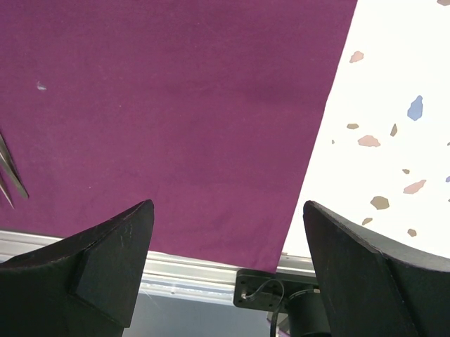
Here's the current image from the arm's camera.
How far to go forward till I'm level with the laid-out tweezers? Give it in cm.
11.3 cm
Give me the side offset to the laid-out tweezers, measured from the fingertips. Give it in cm.
left 23.8 cm
